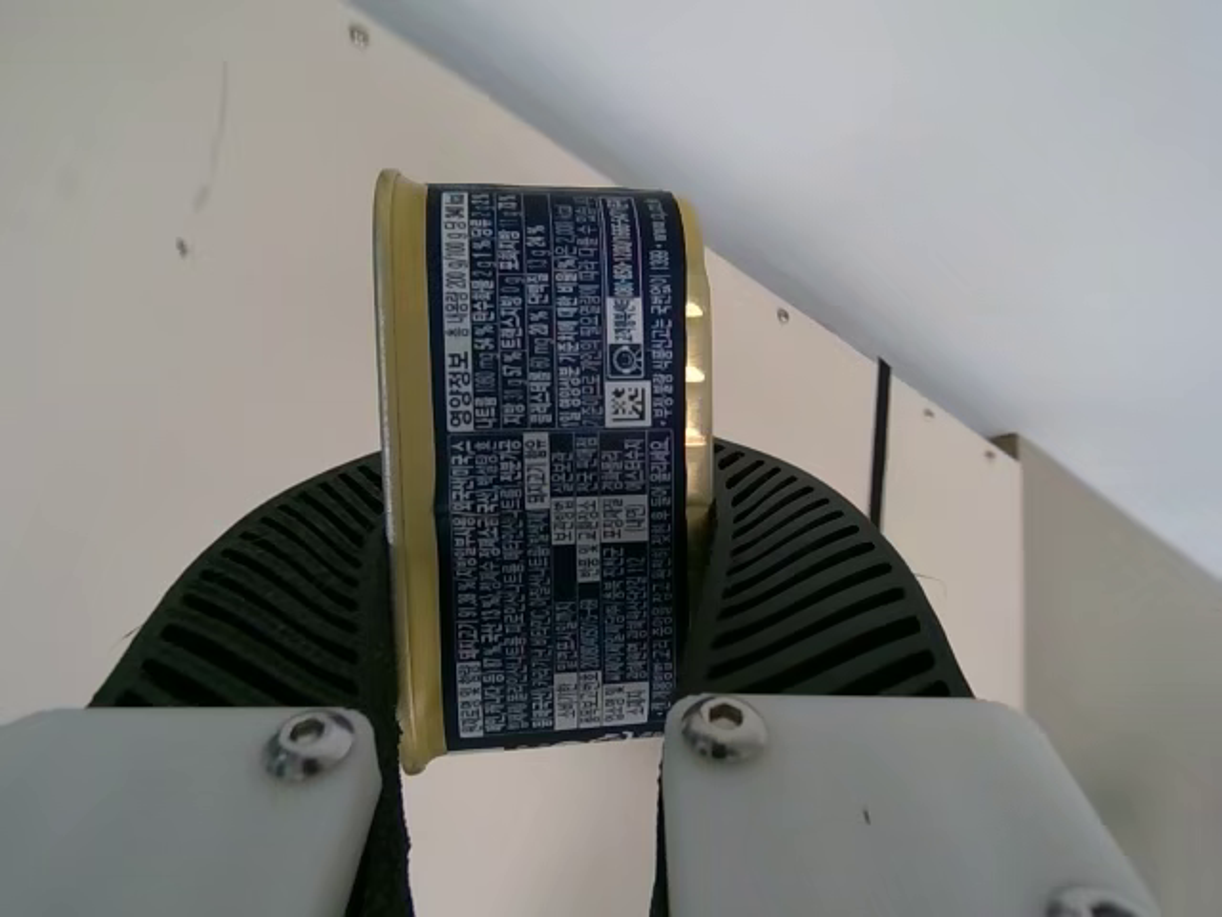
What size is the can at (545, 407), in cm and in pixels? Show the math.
Physical span: about 8.0 cm
Endpoints: (538, 188), (557, 744)
Span in the image = sqrt((557 - 538)^2 + (744 - 188)^2) = 556 px
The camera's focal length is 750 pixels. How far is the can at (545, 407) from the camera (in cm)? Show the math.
Distance from the camera = focal length * physical span / span in the image = 750 * 8.0 / 556 = 10.8 cm
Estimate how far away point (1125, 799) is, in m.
0.987
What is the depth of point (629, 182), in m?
0.696
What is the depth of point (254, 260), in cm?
45.5
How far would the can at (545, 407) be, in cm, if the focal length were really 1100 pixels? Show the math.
Distance from the camera = focal length * physical span / span in the image = 1100 * 8.0 / 556 = 15.8 cm
